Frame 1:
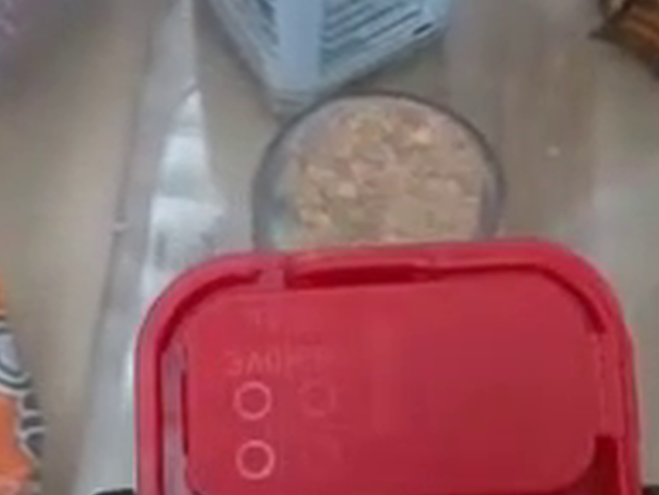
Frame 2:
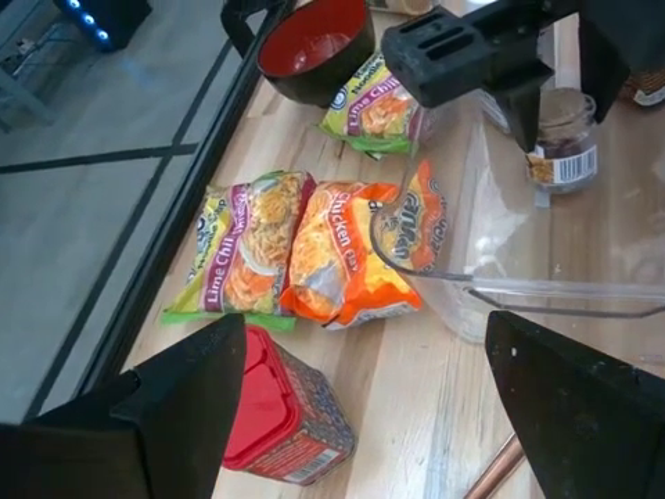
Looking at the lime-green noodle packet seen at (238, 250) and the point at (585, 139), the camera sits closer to the point at (585, 139).
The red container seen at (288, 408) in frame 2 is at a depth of 21.3 cm.
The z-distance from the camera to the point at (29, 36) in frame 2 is 329.5 cm.
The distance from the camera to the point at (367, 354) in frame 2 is 29.8 cm.
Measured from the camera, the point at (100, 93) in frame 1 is 23.7 cm away.
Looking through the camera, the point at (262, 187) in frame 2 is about 37.0 cm away.
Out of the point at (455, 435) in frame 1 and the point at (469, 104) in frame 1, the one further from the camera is the point at (469, 104) in frame 1.
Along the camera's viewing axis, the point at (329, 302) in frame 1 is 10.3 cm out.
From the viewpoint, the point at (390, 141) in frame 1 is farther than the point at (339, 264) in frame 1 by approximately 6.6 cm.
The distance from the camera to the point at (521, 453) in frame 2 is 23.2 cm.
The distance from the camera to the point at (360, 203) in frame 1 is 16.7 cm.
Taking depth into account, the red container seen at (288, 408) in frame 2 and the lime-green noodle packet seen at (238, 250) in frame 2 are 15.5 cm apart.
